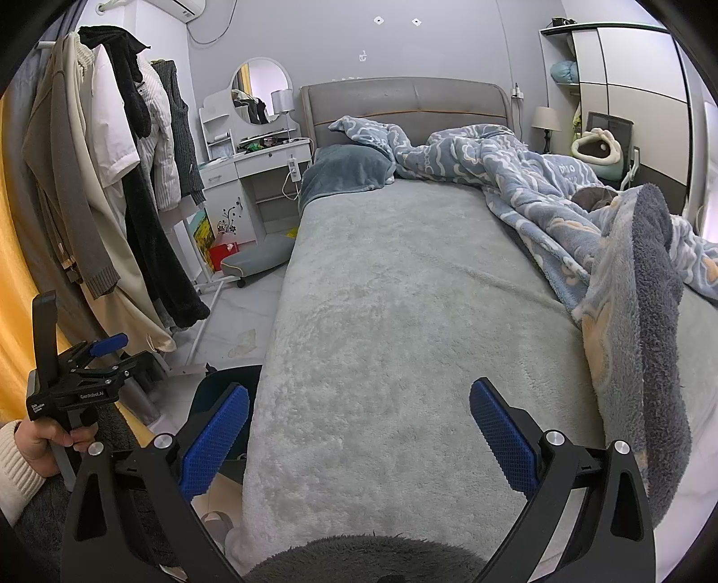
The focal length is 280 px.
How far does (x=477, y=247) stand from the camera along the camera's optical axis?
0.529 m

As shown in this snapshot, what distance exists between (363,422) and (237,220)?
1753mm

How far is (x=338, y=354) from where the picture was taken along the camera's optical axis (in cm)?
34.0

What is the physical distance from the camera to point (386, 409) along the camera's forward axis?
0.869ft

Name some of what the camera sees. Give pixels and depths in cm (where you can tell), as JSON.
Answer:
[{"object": "rumpled blue duvet", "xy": [583, 216]}, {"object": "white dressing table", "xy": [256, 169], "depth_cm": 149.3}, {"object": "grey bed sheet", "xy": [395, 313], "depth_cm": 39.1}, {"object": "bin", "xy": [225, 385]}]

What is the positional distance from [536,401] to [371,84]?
1.964 meters

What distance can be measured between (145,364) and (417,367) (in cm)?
29.9

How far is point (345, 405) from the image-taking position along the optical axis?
0.905 ft

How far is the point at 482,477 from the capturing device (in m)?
0.184

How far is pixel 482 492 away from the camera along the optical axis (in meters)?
0.173

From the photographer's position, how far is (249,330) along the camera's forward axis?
111.9 cm

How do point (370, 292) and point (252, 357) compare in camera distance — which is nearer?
point (370, 292)

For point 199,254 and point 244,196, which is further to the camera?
point 244,196

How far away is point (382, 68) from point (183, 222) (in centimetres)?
166.8

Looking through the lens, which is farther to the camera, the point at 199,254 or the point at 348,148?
the point at 199,254

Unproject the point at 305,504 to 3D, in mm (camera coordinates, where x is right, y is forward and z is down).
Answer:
(-46, 189, 175)

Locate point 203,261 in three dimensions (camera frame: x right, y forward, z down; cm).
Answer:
(-89.3, 140.3, -23.7)

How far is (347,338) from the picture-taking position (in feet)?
1.188
